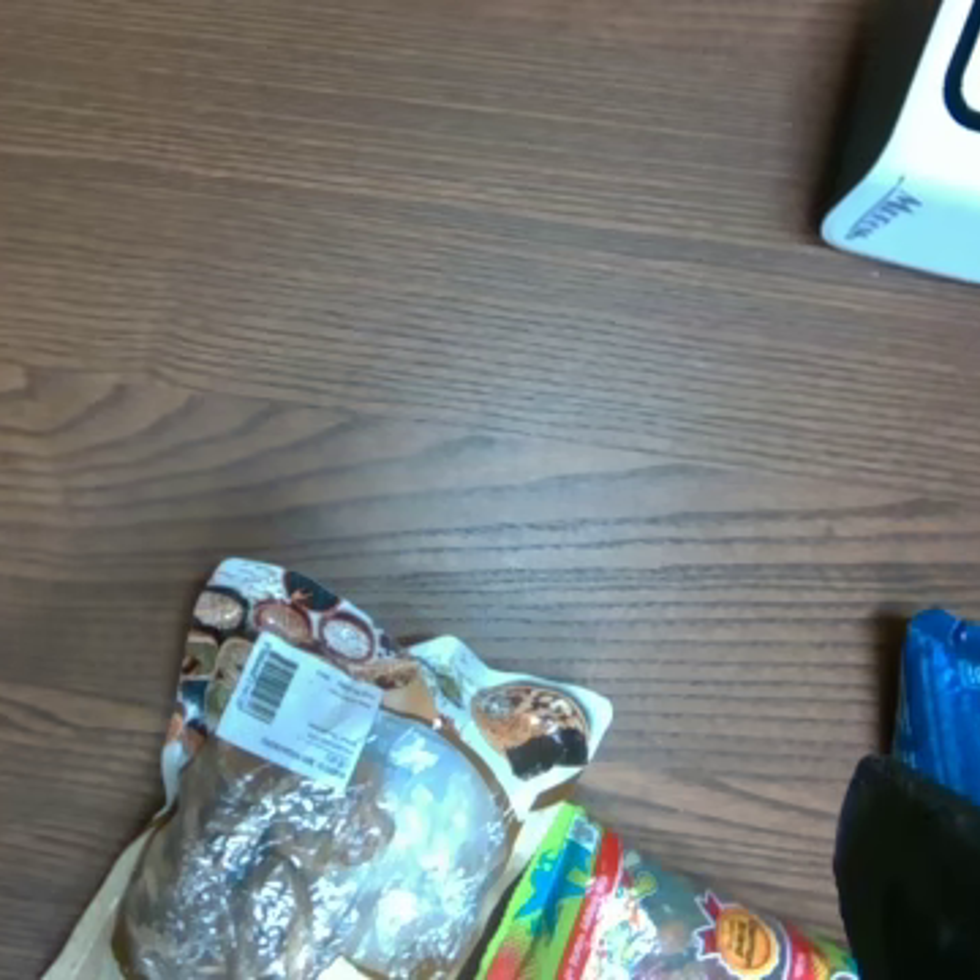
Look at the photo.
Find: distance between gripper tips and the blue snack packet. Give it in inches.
12.2
